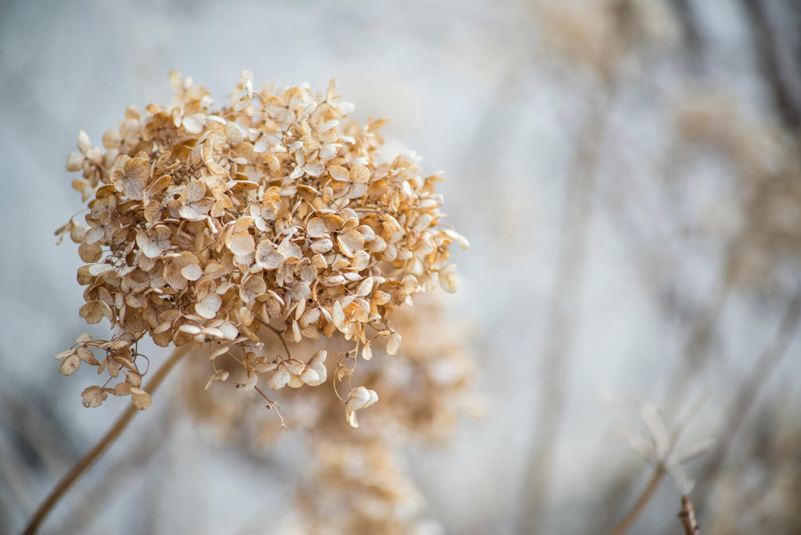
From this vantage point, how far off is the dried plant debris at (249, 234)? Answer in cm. About 19.9cm.
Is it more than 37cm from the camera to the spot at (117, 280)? no
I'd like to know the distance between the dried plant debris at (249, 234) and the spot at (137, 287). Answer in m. I'd say 0.046m.
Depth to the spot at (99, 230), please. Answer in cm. The spot at (99, 230) sits about 21.0cm away.
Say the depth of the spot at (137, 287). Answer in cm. Close to 19.8cm.
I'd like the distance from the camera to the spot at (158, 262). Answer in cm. Around 20.2cm.
